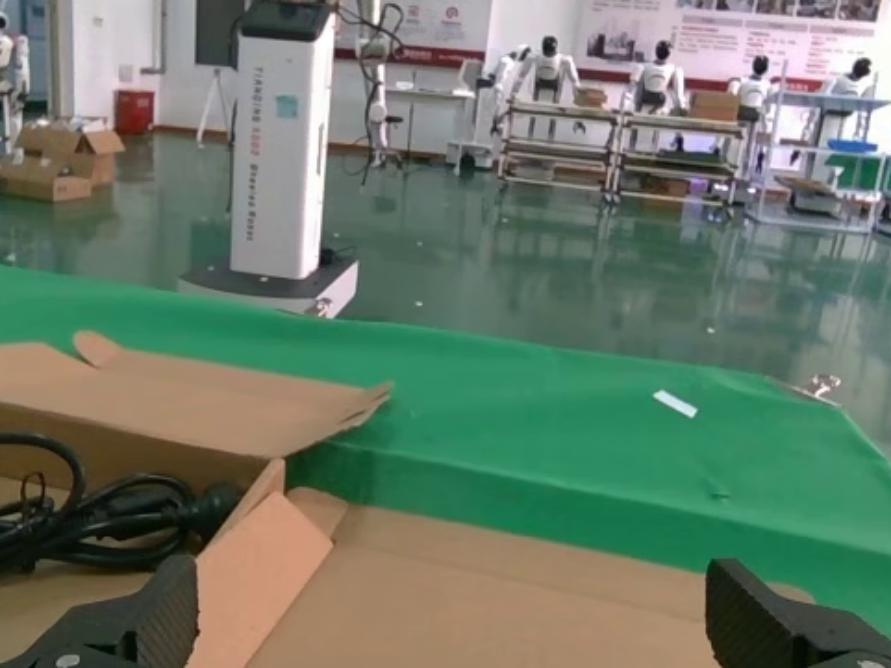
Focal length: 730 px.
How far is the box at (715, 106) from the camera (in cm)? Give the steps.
Actual size ≈ 34.5 cm
Edge pixels: (692, 104), (738, 108)
Apparent size = √((738 − 692)² + (108 − 104)²) = 46 px
Depth = focal length × actual size / apparent size = 730 × 34.5 / 46 = 547.5 cm
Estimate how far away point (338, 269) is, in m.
2.887
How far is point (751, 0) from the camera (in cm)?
596.3
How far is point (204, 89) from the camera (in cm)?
691.6
